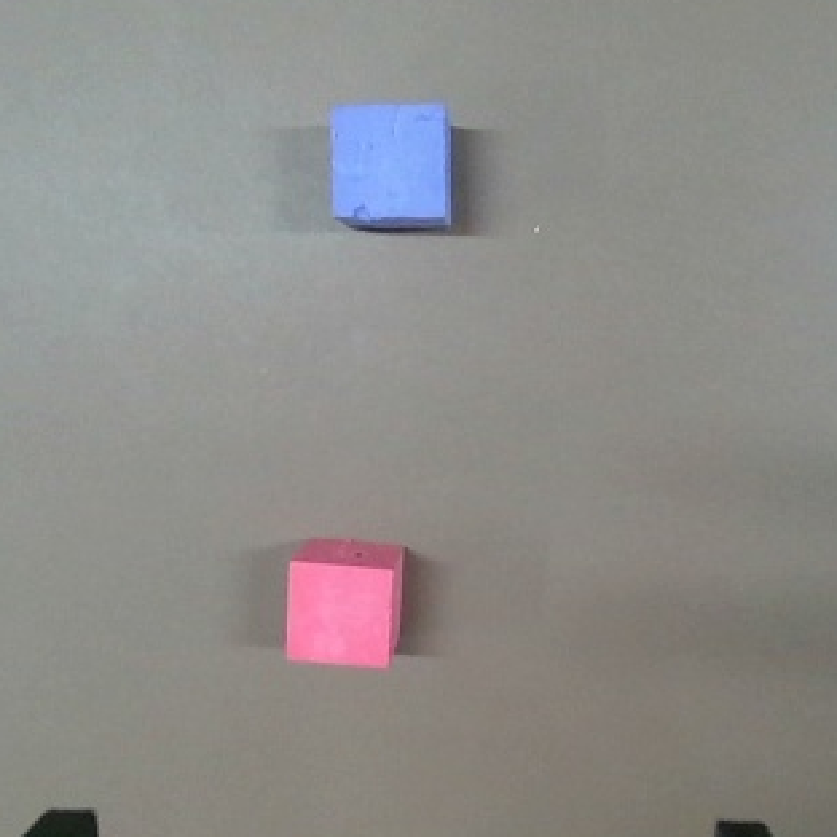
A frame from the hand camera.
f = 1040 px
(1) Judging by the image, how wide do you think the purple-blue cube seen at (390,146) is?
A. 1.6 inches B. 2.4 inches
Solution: B.
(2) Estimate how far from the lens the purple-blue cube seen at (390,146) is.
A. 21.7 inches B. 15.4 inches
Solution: A.
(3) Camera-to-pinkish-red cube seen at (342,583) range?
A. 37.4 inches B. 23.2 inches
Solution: B.
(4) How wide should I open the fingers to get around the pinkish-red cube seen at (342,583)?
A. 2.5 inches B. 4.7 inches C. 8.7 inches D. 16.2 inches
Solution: A.
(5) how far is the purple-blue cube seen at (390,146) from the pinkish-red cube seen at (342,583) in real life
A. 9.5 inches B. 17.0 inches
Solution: A.
